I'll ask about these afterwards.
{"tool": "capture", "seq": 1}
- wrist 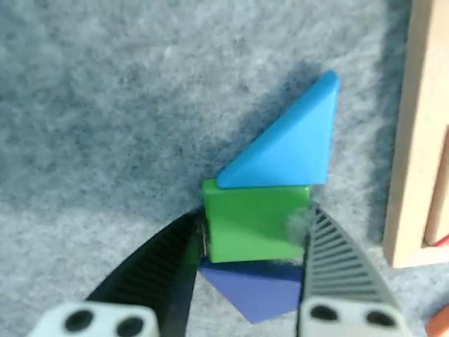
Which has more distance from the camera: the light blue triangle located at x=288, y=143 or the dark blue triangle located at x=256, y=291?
dark blue triangle
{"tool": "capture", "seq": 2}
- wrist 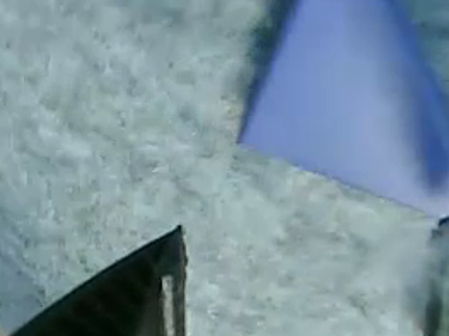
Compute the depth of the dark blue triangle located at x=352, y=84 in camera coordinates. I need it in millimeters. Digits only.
122
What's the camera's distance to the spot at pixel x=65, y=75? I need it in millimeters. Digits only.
145
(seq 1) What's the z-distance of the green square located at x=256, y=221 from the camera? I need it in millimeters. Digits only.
109
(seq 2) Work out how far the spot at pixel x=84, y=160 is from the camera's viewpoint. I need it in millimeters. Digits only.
159
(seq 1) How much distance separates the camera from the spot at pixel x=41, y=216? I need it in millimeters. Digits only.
119
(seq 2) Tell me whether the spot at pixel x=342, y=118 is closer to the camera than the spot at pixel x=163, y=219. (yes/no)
Yes.
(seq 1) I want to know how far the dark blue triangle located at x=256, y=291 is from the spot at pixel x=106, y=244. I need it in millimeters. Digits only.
64
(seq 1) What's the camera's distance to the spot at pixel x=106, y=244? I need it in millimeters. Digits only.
127
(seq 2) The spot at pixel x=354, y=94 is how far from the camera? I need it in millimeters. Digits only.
123
